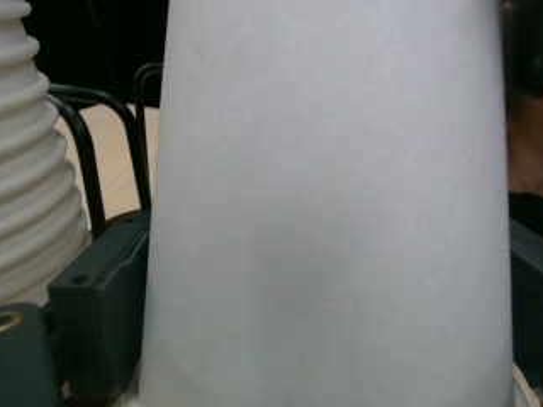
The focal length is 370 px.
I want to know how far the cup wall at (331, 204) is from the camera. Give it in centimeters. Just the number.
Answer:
5.5
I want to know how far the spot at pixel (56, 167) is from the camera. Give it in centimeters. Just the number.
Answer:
13.8
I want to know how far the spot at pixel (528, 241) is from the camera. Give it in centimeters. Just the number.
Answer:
6.7
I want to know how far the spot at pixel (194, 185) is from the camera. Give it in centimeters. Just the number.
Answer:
6.3
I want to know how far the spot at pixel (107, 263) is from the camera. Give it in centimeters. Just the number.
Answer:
6.8
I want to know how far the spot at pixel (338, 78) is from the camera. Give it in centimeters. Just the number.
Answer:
5.4
